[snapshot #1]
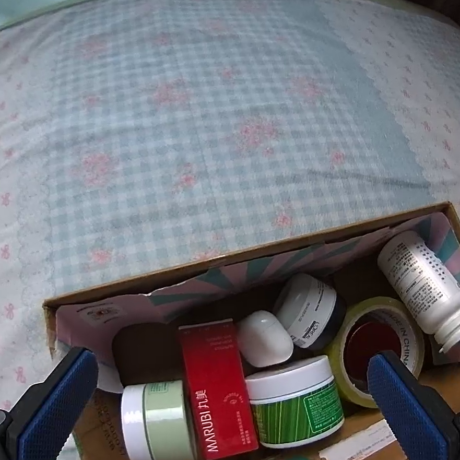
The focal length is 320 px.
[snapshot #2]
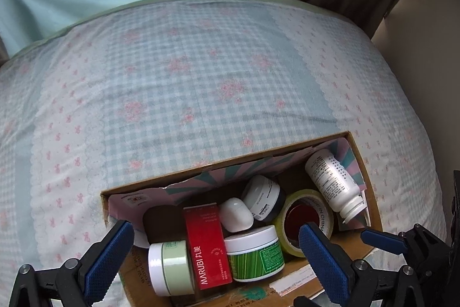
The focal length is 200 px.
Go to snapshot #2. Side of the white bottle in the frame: right.
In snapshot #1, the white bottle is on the right.
